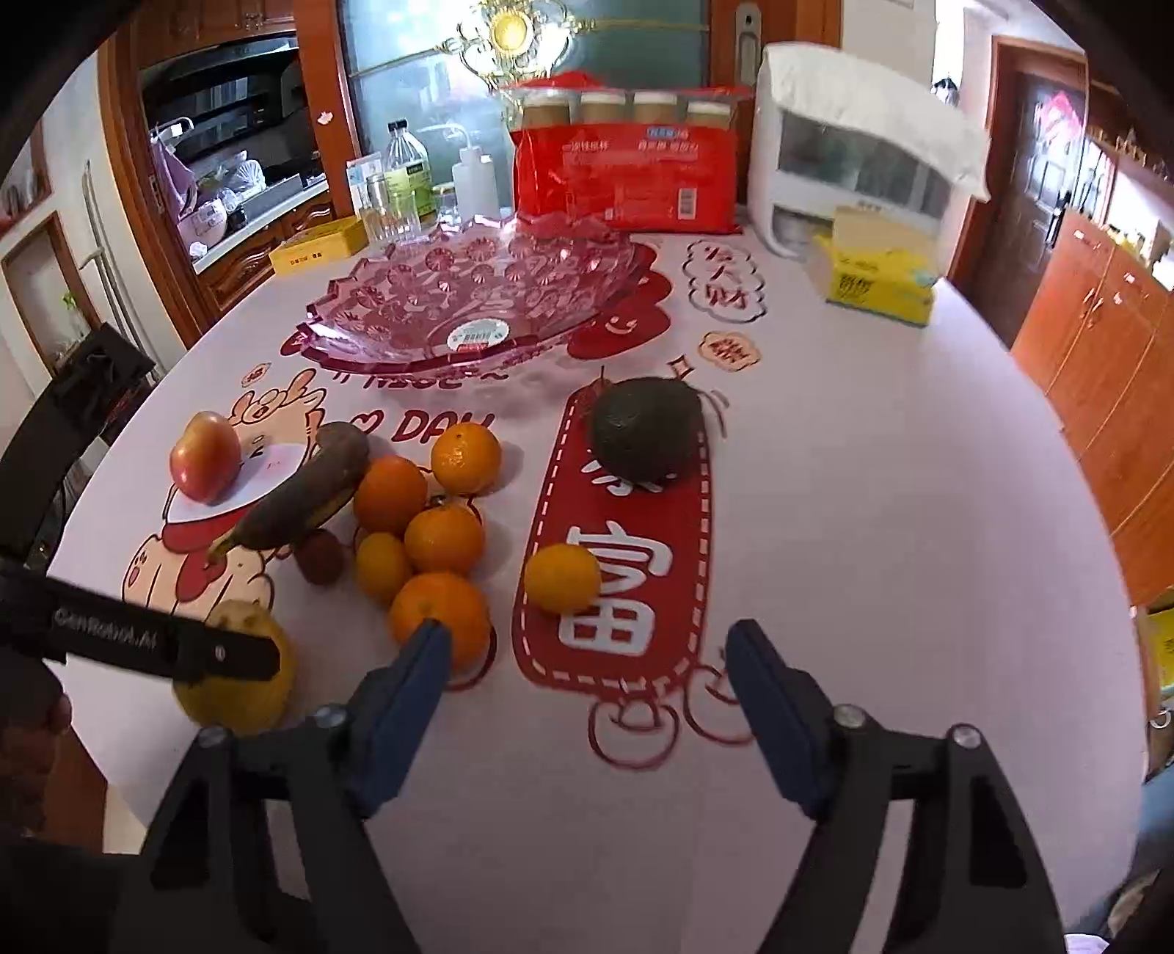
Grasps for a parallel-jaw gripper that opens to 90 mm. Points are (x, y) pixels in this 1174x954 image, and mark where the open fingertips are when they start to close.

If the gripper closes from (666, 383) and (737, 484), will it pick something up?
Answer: No

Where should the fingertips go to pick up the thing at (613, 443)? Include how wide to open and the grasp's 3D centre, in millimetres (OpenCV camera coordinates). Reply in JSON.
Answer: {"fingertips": [[572, 415], [709, 481]], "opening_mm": 89, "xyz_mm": [27, -33, 244]}

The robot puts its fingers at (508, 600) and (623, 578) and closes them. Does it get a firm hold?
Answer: Yes

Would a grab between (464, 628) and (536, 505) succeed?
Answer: No

